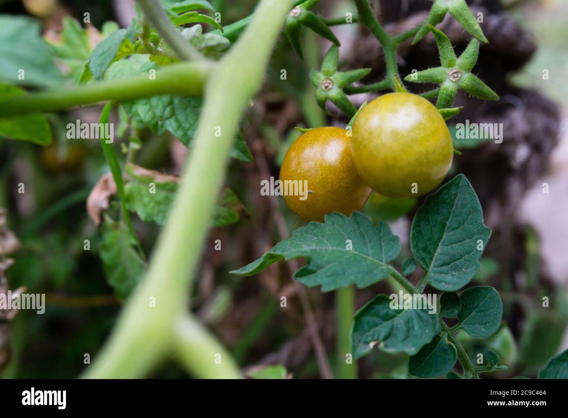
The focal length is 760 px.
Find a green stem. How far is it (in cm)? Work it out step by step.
Location: (117, 174)
Endpoints: (103, 107), (143, 259)
Span in pixels = √((143 − 103)² + (259 − 107)²) = 157 px
Physical span ≈ 4.5 cm
Depth = focal length × physical span ÷ span in pixels = 760 × 4.5 ÷ 157 = 21.8 cm
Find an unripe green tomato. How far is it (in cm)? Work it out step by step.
Location: (401, 145)
Endpoints: (380, 96), (421, 194)
Span in pixels = √((421 − 380)² + (194 − 96)²) = 106 px
Physical span ≈ 2.3 cm
Depth = focal length × physical span ÷ span in pixels = 760 × 2.3 ÷ 106 = 16.5 cm
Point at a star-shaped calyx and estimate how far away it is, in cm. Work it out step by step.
Location: (453, 73)
Endpoints: (428, 27), (497, 99)
Span in pixels = √((497 − 428)² + (99 − 27)²) = 100 px
Physical span ≈ 2.4 cm
Depth = focal length × physical span ÷ span in pixels = 760 × 2.4 ÷ 100 = 18.2 cm
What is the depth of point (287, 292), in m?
0.320
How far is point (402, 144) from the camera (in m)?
0.165
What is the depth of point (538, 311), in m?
0.330
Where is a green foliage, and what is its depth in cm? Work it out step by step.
Location: (335, 252)
Endpoints: (232, 271), (399, 246)
Span in pixels = √((399 − 232)² + (271 − 246)²) = 169 px
Physical span ≈ 3.9 cm
Depth = focal length × physical span ÷ span in pixels = 760 × 3.9 ÷ 169 = 17.5 cm
